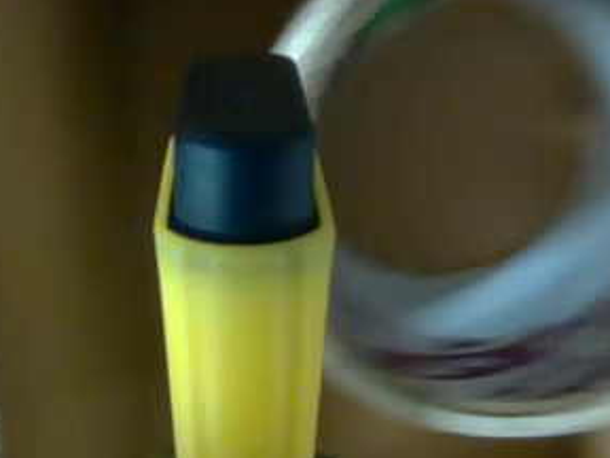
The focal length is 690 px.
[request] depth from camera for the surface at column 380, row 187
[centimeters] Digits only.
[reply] 18.5
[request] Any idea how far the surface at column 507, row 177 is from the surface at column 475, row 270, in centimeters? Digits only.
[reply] 2.7
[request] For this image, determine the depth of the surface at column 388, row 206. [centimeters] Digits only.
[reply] 18.7
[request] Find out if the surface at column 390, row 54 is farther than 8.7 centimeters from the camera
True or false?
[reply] true
